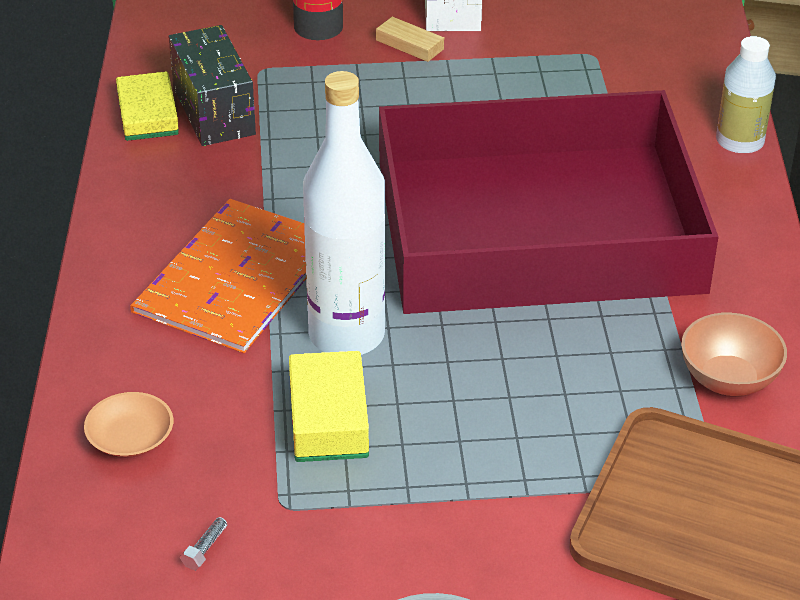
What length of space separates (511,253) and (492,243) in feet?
0.390

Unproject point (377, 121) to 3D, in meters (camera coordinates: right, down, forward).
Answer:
(-0.026, -0.203, 2.093)

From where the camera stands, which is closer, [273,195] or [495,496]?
[495,496]

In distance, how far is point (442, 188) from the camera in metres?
1.997

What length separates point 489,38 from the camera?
2.225m

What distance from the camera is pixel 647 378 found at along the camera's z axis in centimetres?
178.2

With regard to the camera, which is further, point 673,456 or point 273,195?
point 273,195

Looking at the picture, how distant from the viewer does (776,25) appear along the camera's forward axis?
3.462m

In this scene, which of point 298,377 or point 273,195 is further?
point 273,195

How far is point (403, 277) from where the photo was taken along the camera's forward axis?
1.818 m

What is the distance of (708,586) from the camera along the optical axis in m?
1.585

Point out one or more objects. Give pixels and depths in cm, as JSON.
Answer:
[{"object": "book", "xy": [230, 277], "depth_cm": 187.5}, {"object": "block", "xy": [410, 39], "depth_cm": 218.6}]

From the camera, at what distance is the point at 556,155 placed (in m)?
2.042

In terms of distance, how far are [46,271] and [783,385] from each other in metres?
1.490

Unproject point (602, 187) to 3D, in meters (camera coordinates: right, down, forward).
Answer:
(0.220, -0.122, 2.000)

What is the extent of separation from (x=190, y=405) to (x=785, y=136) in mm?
1741

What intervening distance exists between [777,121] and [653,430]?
1.637m

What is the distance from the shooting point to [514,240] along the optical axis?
193.2cm
